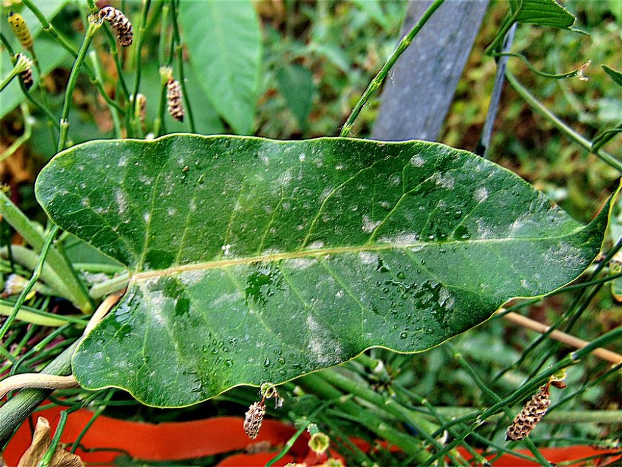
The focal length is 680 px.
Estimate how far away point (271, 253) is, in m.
0.133
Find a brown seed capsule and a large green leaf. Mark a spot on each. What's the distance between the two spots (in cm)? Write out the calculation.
Brown seed capsule: at (529, 415), depth ≈ 13.3 cm
Large green leaf: at (297, 252), depth ≈ 13.3 cm
Offset in the image plane ≈ 5.5 cm
Depth offset = 13.3 - 13.3 = 0.0 cm
Straight-line distance = √(offset in the image plane² + depth offset²) = √(5.5² + 0.0²) = 5.5 cm
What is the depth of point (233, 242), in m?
0.134
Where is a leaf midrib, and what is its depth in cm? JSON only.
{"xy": [322, 252], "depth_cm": 13.3}
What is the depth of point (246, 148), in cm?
13.0
